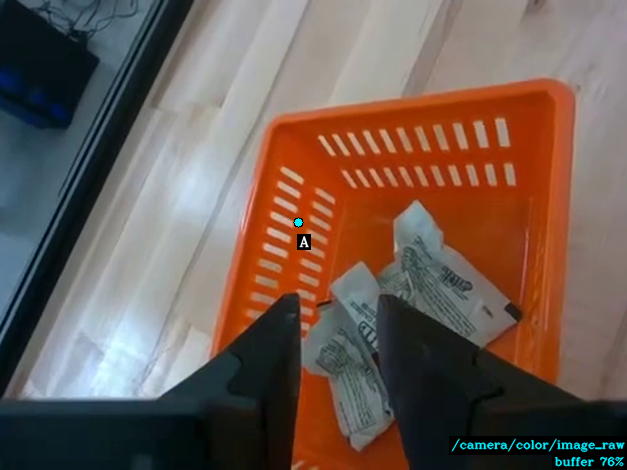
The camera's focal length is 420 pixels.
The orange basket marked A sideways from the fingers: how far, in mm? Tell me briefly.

It's 12 millimetres to the left.

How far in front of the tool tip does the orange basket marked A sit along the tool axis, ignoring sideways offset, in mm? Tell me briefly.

Still 85 millimetres.

